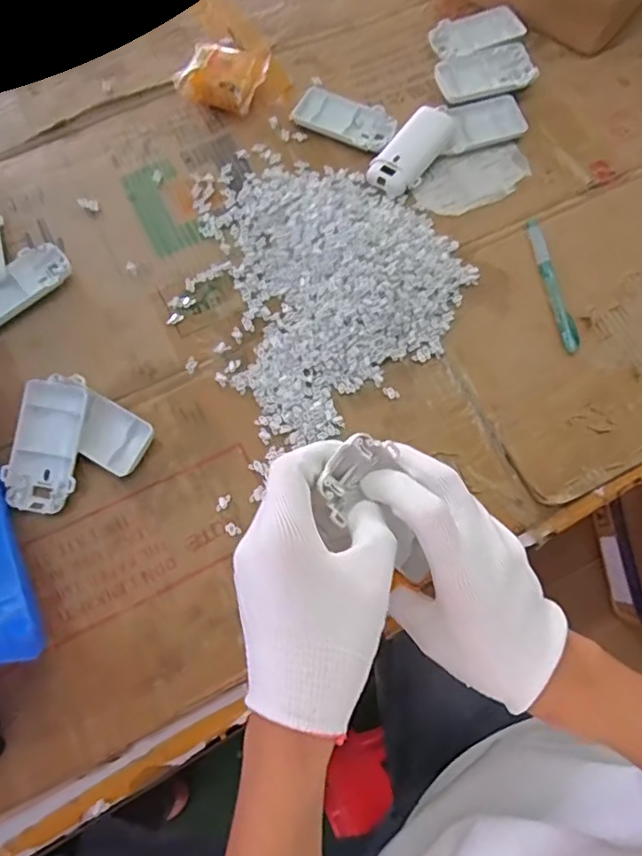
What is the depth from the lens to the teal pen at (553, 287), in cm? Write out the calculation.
Opposite edges: (531, 220), (575, 354)
Actual span parallel to the image plane: about 12.2 cm
Apparent span = sqrt((575 - 531)^2 + (354 - 220)^2) = 141 px
Focal length: about 560 px
Distance = focal length * actual span / apparent span = 560 * 12.2 / 141 = 48.5 cm
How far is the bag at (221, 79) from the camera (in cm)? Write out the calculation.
Opposite edges: (175, 75), (254, 96)
Actual span parallel to the image plane: about 8.0 cm
Apparent span = sqrt((254 - 175)^2 + (96 - 75)^2) = 82 px
Distance = focal length * actual span / apparent span = 560 * 8.0 / 82 = 54.6 cm
